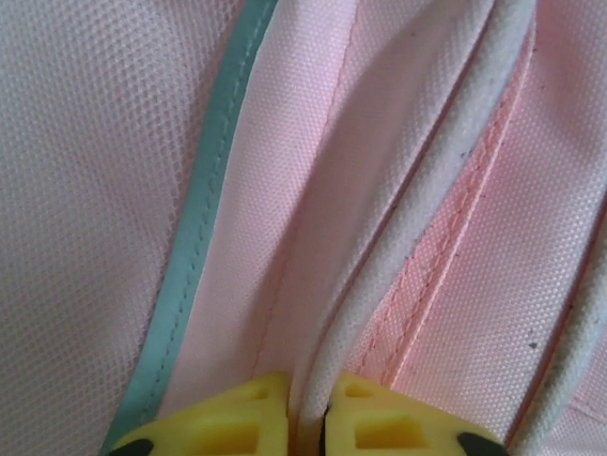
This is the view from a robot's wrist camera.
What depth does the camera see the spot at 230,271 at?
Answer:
About 10.1 centimetres.
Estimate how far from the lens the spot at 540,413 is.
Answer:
About 9.0 centimetres.
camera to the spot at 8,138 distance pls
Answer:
About 9.8 centimetres.
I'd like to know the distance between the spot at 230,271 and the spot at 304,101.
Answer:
About 4.4 centimetres.
